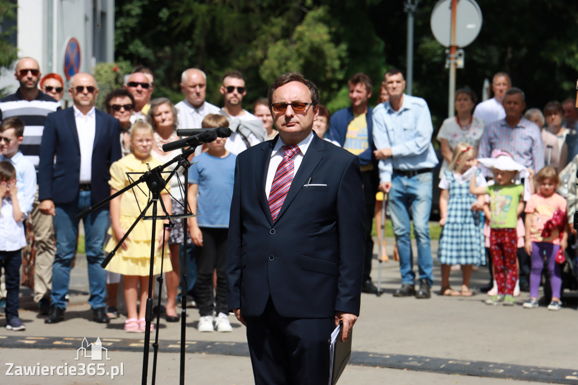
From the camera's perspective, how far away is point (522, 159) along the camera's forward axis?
1969cm

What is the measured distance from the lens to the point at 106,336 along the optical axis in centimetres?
1506

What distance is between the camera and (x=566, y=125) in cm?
2399

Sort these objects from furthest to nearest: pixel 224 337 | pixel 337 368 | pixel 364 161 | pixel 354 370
pixel 364 161, pixel 224 337, pixel 354 370, pixel 337 368

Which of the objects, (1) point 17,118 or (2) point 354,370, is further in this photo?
(1) point 17,118

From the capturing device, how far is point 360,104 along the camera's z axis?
20.0 meters

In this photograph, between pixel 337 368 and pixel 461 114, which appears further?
pixel 461 114

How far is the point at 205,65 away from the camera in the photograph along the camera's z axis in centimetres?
6310

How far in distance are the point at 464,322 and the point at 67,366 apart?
504 cm

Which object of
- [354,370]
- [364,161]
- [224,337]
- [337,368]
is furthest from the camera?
[364,161]

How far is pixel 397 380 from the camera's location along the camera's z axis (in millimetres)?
11997

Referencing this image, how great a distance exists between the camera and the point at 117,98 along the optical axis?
693 inches

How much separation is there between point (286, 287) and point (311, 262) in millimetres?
169

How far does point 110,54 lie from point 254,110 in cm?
3303

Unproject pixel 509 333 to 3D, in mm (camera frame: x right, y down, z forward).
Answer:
(1964, 1255, 15377)

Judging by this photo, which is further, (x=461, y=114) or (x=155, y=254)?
(x=461, y=114)

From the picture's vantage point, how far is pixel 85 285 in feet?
68.0

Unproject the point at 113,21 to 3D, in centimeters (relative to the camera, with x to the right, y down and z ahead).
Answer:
(-558, -543, 5473)

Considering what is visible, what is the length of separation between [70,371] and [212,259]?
3.74 metres

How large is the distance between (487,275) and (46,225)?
8110mm

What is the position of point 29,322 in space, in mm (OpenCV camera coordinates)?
(-2460, 1226, 16335)

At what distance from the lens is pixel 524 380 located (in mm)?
11997

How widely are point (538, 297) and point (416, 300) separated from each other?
1.33 m
